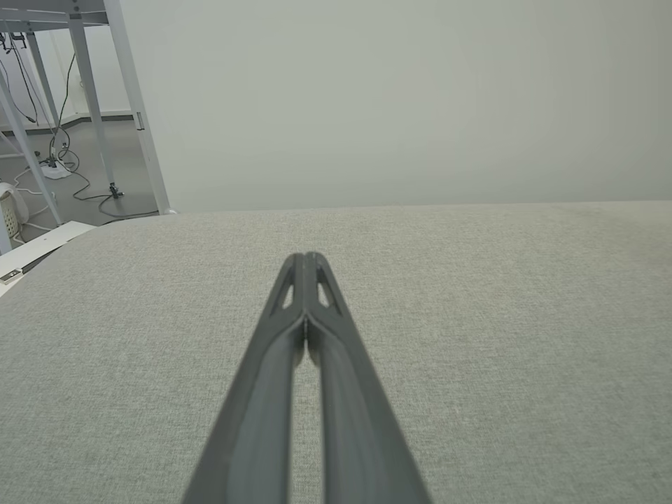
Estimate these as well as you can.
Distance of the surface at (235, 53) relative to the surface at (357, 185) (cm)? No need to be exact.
31 centimeters

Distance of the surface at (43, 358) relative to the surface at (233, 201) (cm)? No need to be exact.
48 centimeters

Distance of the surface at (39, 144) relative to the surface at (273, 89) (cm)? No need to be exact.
199 centimeters

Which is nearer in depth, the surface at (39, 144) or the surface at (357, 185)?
the surface at (357, 185)

